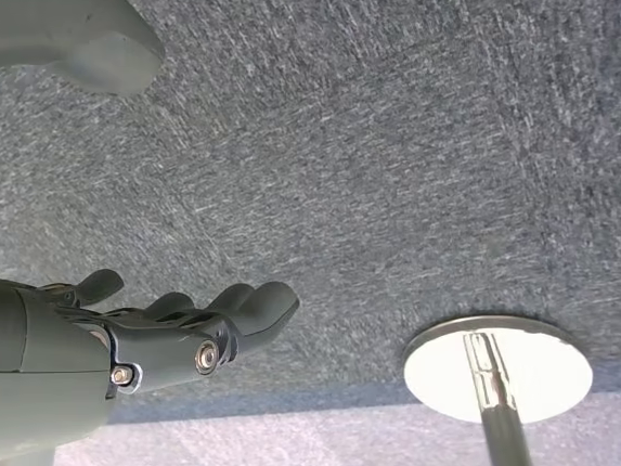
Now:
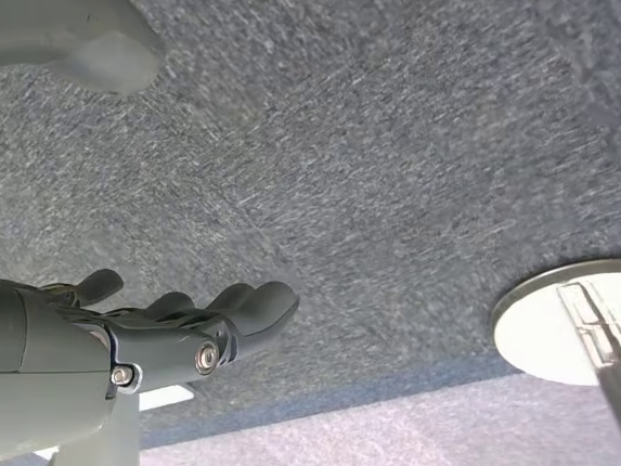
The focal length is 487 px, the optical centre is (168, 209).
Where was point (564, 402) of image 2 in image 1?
[450, 433]
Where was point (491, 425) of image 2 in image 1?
[386, 445]
